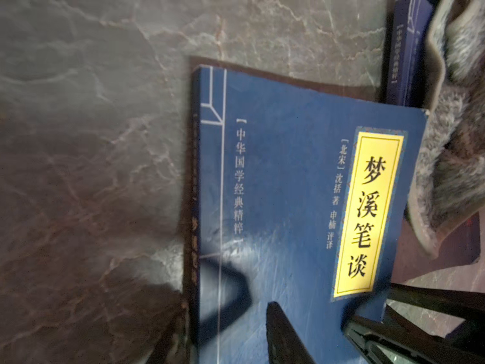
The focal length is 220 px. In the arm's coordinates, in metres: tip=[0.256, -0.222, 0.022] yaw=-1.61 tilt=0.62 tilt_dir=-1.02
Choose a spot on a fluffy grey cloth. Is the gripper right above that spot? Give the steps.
Fluffy grey cloth: pixel (481, 139)
Where the gripper would land: (227, 311)
Error right in the picture ≈ 0.174 m
Error up in the picture ≈ 0.073 m
Picture right, in the arm's axes = (cos(yaw), sin(yaw)) = (cos(-1.61), sin(-1.61)) = (-0.039, -0.999)
Picture up, in the arm's axes = (-sin(yaw), cos(yaw)) = (0.999, -0.039)
Move = error right × picture right + error up × picture up = 0.174 × (-0.039, -0.999) + 0.073 × (0.999, -0.039) = (0.066, -0.177) m
Target = tip + move = (0.256, -0.222) + (0.066, -0.177) = (0.322, -0.399) m
Distance to move = √(0.066² + (-0.177)²) = 0.189 m
Lined up (within 0.02 m)? 0.189 ≥ 0.02, so no
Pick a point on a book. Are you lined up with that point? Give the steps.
Book: pixel (303, 162)
Where the gripper would land: (227, 311)
Error right in the picture ≈ 0.038 m
Error up in the picture ≈ 0.061 m
Picture right, in the arm's axes = (cos(yaw), sin(yaw)) = (cos(-1.61), sin(-1.61)) = (-0.039, -0.999)
Picture up, in the arm's axes = (-sin(yaw), cos(yaw)) = (0.999, -0.039)
Move = error right × picture right + error up × picture up = 0.038 × (-0.039, -0.999) + 0.061 × (0.999, -0.039) = (0.059, -0.040) m
Target = tip + move = (0.256, -0.222) + (0.059, -0.040) = (0.315, -0.262) m
Distance to move = √(0.059² + (-0.040)²) = 0.071 m
Lined up (within 0.02 m)? 0.071 ≥ 0.02, so no
